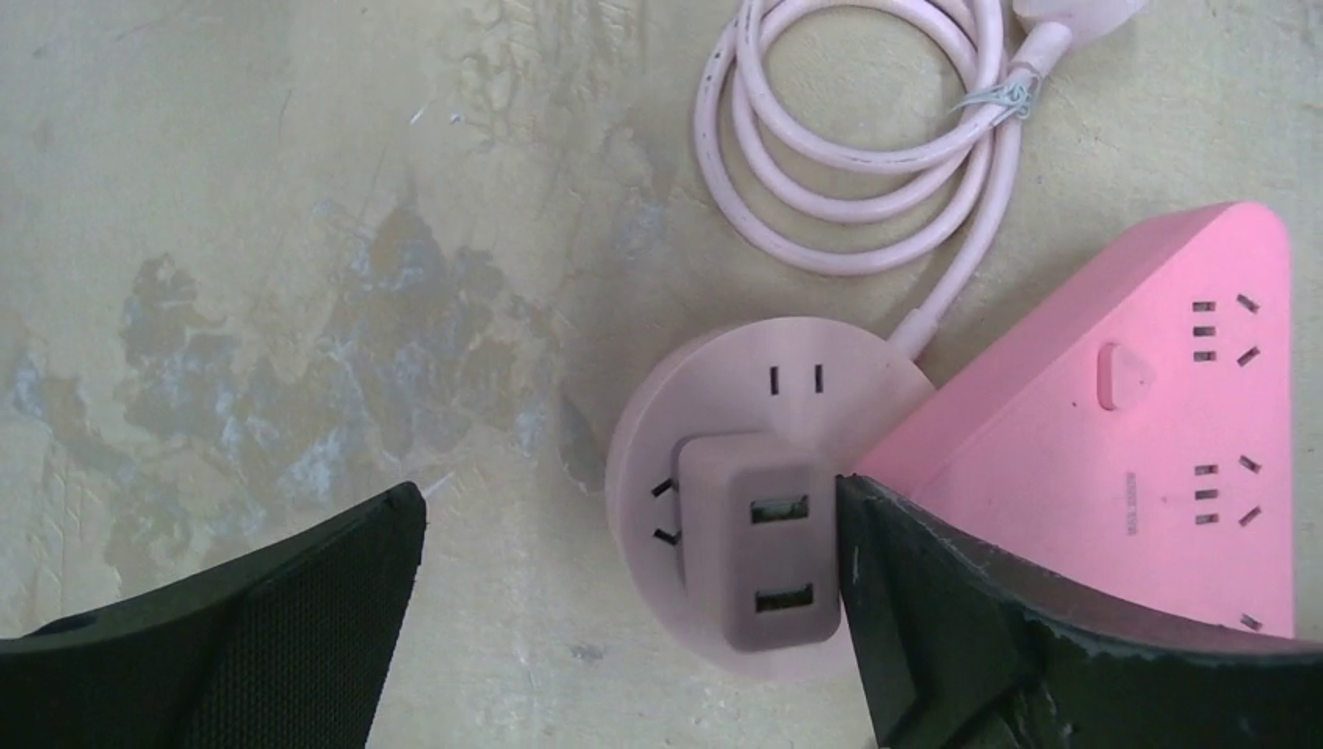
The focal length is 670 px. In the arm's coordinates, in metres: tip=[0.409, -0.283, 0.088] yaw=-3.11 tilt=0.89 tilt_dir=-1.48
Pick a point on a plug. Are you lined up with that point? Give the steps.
Plug: at (755, 482)
Where the gripper would land, going straight down: (643, 481)
Offset right in the picture ≈ 0.026 m
Offset up in the picture ≈ 0.002 m
Picture right, in the arm's axes = (cos(yaw), sin(yaw)) = (cos(-3.11), sin(-3.11)) = (-1.000, -0.032)
Picture up, in the arm's axes = (-sin(yaw), cos(yaw)) = (0.032, -1.000)
Move = offset right × picture right + offset up × picture up = 0.026 × (-1.000, -0.032) + 0.002 × (0.032, -1.000) = (-0.026, -0.003) m
Goal = tip + move = (0.409, -0.283) + (-0.026, -0.003) = (0.383, -0.286) m
Length of the move = √((-0.026)² + (-0.003)²) = 0.026 m
Lined up (within 0.02 m)? 0.026 ≥ 0.02, so no
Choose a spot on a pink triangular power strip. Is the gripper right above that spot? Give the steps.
Pink triangular power strip: at (1095, 451)
Where the gripper would land, going straight down: (643, 481)
Offset right in the picture ≈ 0.106 m
Offset up in the picture ≈ 0.009 m
Picture right, in the arm's axes = (cos(yaw), sin(yaw)) = (cos(-3.11), sin(-3.11)) = (-1.000, -0.032)
Picture up, in the arm's axes = (-sin(yaw), cos(yaw)) = (0.032, -1.000)
Move = offset right × picture right + offset up × picture up = 0.106 × (-1.000, -0.032) + 0.009 × (0.032, -1.000) = (-0.106, -0.012) m
Goal = tip + move = (0.409, -0.283) + (-0.106, -0.012) = (0.303, -0.295) m
Length of the move = √((-0.106)² + (-0.012)²) = 0.107 m
Lined up (within 0.02 m)? 0.107 ≥ 0.02, so no
